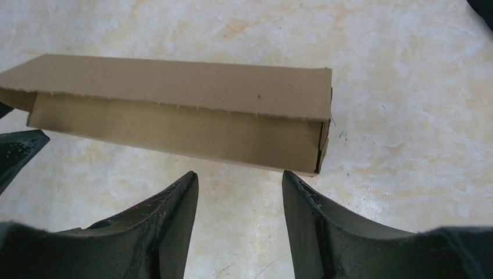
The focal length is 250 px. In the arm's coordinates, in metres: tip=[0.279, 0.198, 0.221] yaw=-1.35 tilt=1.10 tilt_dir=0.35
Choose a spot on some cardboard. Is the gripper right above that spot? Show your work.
Cardboard: pixel (184, 96)
Spot straight below the gripper: (277, 187)
Gap right in the picture ~ -0.039 m
Gap up in the picture ~ 0.054 m
Picture right, in the arm's axes = (cos(yaw), sin(yaw)) = (cos(-1.35), sin(-1.35)) = (0.219, -0.976)
Picture up, in the arm's axes = (-sin(yaw), cos(yaw)) = (0.976, 0.219)
Move = gap right * picture right + gap up * picture up = -0.039 * (0.219, -0.976) + 0.054 * (0.976, 0.219) = (0.044, 0.050) m
Target = tip + move = (0.279, 0.198) + (0.044, 0.050) = (0.323, 0.248) m
Distance to move = sqrt(0.044**2 + 0.050**2) = 0.067 m
Lined up (within 0.02 m)? 0.067 >= 0.02, so no
